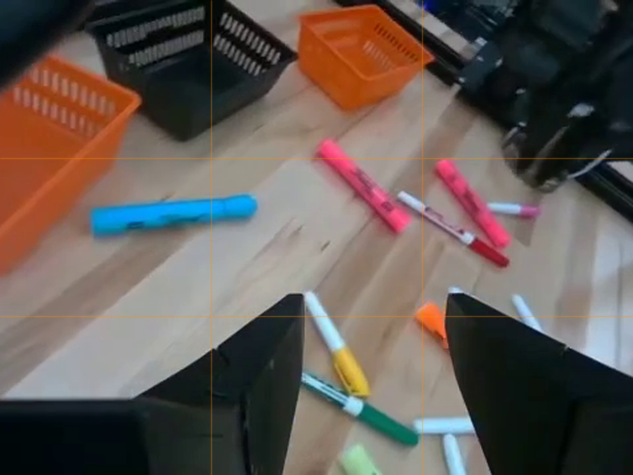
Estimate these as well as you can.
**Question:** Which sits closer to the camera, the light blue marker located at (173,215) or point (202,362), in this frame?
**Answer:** Point (202,362).

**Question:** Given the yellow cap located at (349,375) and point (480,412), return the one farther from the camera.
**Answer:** The yellow cap located at (349,375).

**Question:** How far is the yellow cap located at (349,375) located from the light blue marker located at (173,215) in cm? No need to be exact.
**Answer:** About 17 centimetres.

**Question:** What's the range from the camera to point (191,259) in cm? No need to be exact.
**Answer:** About 32 centimetres.

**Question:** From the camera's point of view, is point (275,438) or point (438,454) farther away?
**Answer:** Point (438,454).

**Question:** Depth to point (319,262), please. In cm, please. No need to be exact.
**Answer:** About 36 centimetres.

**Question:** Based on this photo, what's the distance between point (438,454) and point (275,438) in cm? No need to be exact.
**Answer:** About 27 centimetres.

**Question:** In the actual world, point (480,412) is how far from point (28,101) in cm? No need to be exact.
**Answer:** About 37 centimetres.

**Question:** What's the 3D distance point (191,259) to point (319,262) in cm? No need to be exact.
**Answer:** About 10 centimetres.

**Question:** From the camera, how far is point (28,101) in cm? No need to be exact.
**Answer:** About 33 centimetres.

